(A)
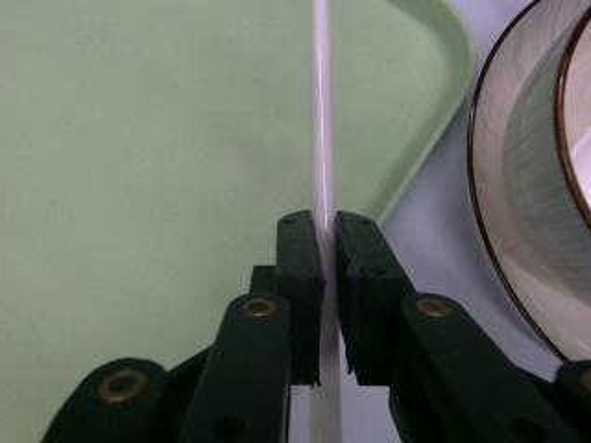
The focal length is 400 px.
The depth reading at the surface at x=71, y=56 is 165 millimetres.
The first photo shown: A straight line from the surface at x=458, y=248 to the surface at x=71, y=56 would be 180 millimetres long.
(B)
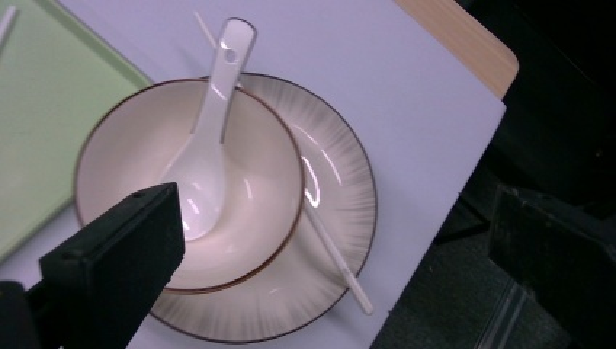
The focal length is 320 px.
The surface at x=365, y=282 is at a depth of 244 millimetres.
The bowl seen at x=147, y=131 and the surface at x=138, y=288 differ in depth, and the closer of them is the surface at x=138, y=288.
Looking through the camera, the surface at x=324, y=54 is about 292 millimetres away.
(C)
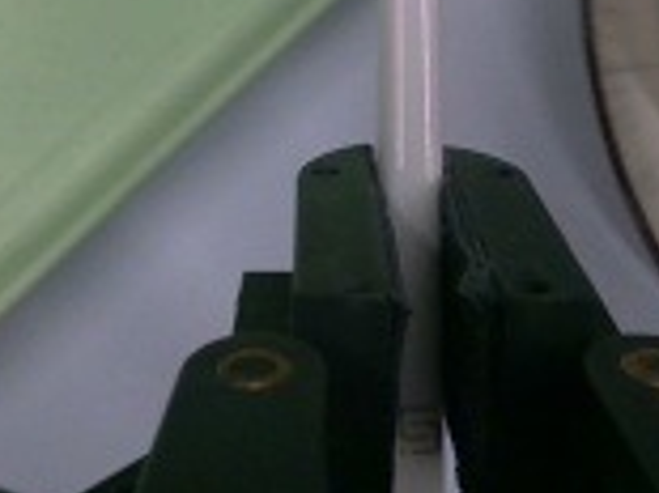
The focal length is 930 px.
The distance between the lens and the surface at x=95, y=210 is 152 millimetres.
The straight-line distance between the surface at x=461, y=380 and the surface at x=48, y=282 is 100 millimetres.
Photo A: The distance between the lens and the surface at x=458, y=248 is 167 millimetres.
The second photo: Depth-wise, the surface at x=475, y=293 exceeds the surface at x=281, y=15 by 621 millimetres.
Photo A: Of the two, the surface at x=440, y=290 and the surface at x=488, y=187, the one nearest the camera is the surface at x=488, y=187.
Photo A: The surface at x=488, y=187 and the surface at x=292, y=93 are 86 millimetres apart.
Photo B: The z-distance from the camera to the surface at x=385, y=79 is 300 millimetres.
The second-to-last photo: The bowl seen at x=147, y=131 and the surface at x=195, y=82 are 42 millimetres apart.
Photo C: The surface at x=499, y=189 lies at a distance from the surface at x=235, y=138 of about 83 millimetres.
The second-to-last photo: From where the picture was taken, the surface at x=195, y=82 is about 175 millimetres away.
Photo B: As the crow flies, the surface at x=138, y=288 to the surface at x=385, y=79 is 281 millimetres.
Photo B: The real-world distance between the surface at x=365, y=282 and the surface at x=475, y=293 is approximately 846 millimetres.
